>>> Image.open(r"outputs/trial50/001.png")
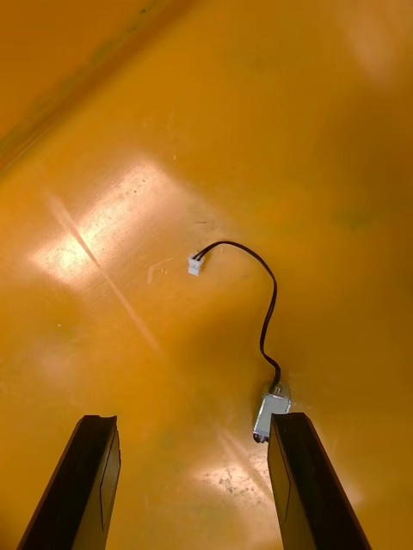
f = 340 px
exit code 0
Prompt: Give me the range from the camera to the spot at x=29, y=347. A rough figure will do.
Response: 16 centimeters

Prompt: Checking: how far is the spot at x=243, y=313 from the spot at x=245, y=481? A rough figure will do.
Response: 8 centimeters

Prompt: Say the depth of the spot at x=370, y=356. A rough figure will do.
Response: 14 centimeters

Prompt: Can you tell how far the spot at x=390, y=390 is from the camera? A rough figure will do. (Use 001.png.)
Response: 14 centimeters

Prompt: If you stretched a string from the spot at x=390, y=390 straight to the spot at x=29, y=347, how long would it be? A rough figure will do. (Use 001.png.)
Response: 16 centimeters

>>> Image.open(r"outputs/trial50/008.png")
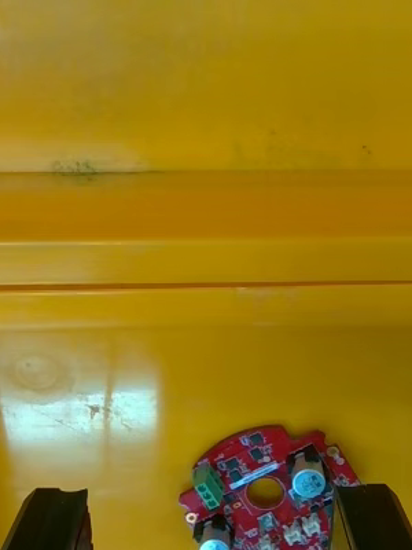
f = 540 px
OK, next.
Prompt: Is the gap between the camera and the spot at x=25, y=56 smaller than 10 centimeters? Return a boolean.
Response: False

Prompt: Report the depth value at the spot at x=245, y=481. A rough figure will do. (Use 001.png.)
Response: 16 centimeters

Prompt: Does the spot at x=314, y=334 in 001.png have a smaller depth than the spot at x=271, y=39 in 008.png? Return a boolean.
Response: True

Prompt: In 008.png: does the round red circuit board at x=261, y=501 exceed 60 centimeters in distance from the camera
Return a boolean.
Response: False

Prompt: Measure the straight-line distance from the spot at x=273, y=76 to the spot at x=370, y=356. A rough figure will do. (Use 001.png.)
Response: 12 centimeters

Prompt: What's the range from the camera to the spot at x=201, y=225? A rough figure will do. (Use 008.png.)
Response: 17 centimeters

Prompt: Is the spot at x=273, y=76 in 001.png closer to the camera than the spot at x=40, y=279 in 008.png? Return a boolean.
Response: True

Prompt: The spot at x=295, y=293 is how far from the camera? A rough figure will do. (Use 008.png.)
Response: 17 centimeters

